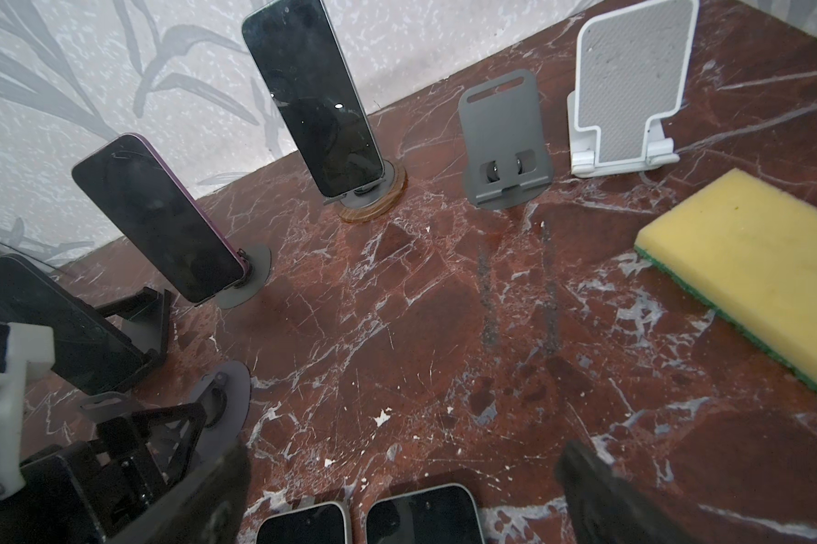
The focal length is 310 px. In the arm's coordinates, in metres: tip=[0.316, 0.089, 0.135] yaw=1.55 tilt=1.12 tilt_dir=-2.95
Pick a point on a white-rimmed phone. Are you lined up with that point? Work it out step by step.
White-rimmed phone: pixel (311, 529)
Where the gripper would land if lowered vertically: (479, 482)
Error right in the image ~ -0.112 m
Error up in the image ~ -0.022 m
Image right, in the arm's axes = (cos(yaw), sin(yaw)) = (cos(1.55), sin(1.55)) = (0.021, 1.000)
Image up, in the arm's axes = (-sin(yaw), cos(yaw)) = (-1.000, 0.021)
Move = error right * image right + error up * image up = -0.112 * (0.021, 1.000) + (-0.022) * (-1.000, 0.021) = (0.020, -0.112) m
Goal = tip + move = (0.316, 0.089) + (0.020, -0.112) = (0.336, -0.023) m
Distance to move = sqrt(0.020**2 + (-0.112)**2) = 0.114 m
Lined up (within 0.02 m)? 0.114 >= 0.02, so no
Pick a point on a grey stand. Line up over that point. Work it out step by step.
Grey stand: pixel (507, 175)
Where the gripper would land if lowered vertically: (479, 482)
Error right in the image ~ 0.061 m
Error up in the image ~ 0.201 m
Image right, in the arm's axes = (cos(yaw), sin(yaw)) = (cos(1.55), sin(1.55)) = (0.021, 1.000)
Image up, in the arm's axes = (-sin(yaw), cos(yaw)) = (-1.000, 0.021)
Move = error right * image right + error up * image up = 0.061 * (0.021, 1.000) + 0.201 * (-1.000, 0.021) = (-0.200, 0.065) m
Goal = tip + move = (0.316, 0.089) + (-0.200, 0.065) = (0.116, 0.154) m
Distance to move = sqrt((-0.200)**2 + 0.065**2) = 0.210 m
Already lined up (within 0.02 m)? 0.210 >= 0.02, so no
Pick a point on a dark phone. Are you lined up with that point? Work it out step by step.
Dark phone: pixel (290, 39)
Where the gripper would land if lowered vertically: (479, 482)
Error right in the image ~ -0.076 m
Error up in the image ~ 0.276 m
Image right, in the arm's axes = (cos(yaw), sin(yaw)) = (cos(1.55), sin(1.55)) = (0.021, 1.000)
Image up, in the arm's axes = (-sin(yaw), cos(yaw)) = (-1.000, 0.021)
Move = error right * image right + error up * image up = -0.076 * (0.021, 1.000) + 0.276 * (-1.000, 0.021) = (-0.278, -0.070) m
Goal = tip + move = (0.316, 0.089) + (-0.278, -0.070) = (0.038, 0.019) m
Distance to move = sqrt((-0.278)**2 + (-0.070)**2) = 0.287 m
Lined up (within 0.02 m)? 0.287 >= 0.02, so no
